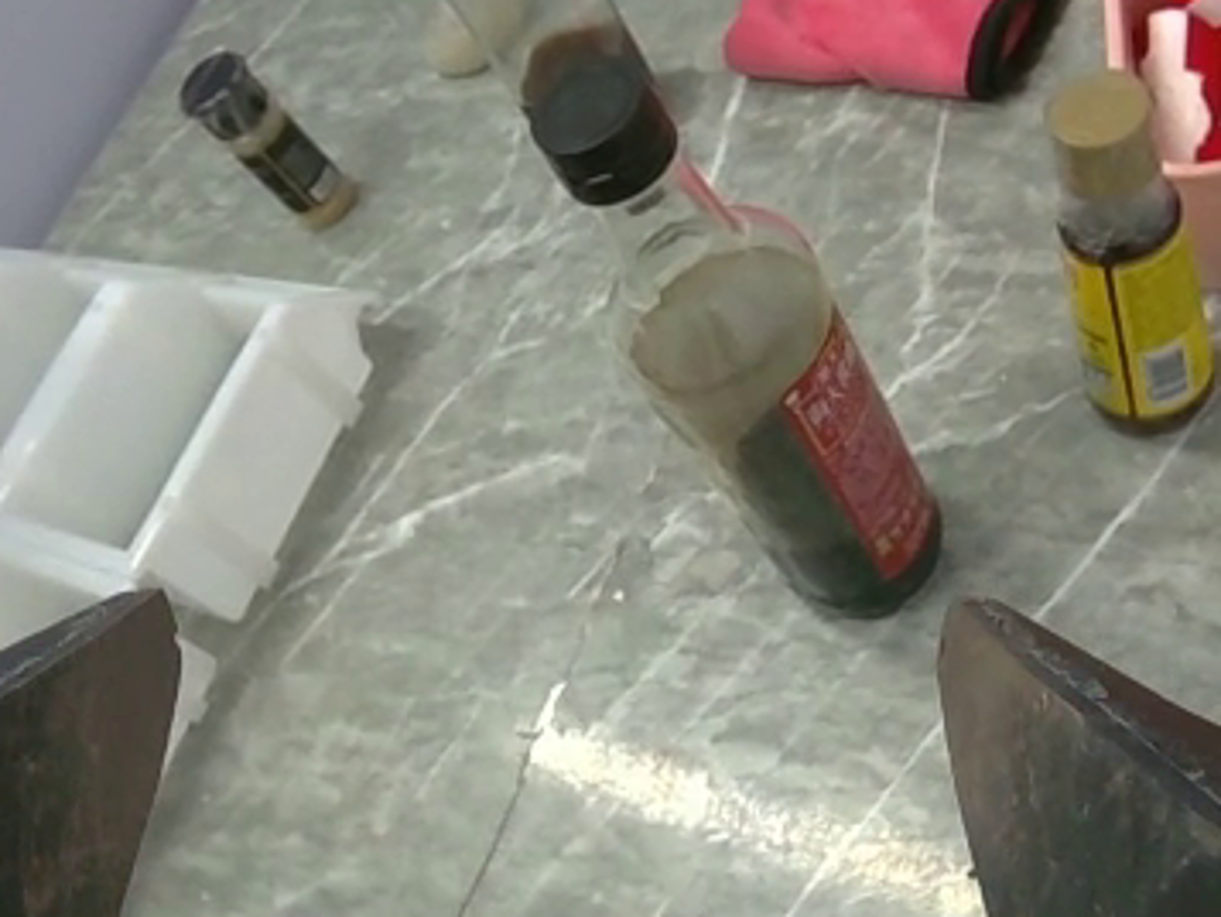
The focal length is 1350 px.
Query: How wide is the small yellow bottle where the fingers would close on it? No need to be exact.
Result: Something like 36 mm.
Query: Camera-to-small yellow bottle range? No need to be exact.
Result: 402 mm from the camera.
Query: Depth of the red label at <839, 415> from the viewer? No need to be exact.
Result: 400 mm.
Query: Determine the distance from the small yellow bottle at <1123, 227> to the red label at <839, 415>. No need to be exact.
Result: I'd say 103 mm.
